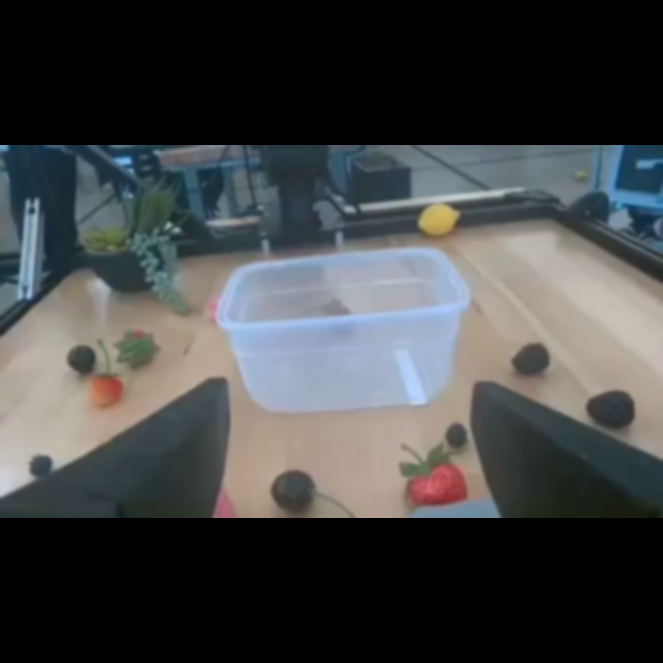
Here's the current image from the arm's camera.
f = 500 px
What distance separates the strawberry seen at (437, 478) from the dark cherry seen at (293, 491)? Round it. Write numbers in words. three inches
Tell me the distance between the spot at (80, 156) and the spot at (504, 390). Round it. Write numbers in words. twenty-eight inches
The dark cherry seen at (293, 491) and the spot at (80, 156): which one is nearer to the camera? the dark cherry seen at (293, 491)
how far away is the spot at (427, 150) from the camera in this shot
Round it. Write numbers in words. one hundred thirty-three inches
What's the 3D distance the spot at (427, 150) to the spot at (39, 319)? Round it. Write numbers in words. one hundred twenty-six inches
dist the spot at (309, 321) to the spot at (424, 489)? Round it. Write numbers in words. five inches
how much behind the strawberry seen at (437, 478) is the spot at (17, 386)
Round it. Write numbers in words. seven inches
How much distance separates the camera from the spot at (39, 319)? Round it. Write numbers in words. twenty-three inches
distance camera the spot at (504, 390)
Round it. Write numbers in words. four inches
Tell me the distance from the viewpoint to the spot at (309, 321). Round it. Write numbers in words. twelve inches
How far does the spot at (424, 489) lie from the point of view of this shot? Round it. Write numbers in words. ten inches
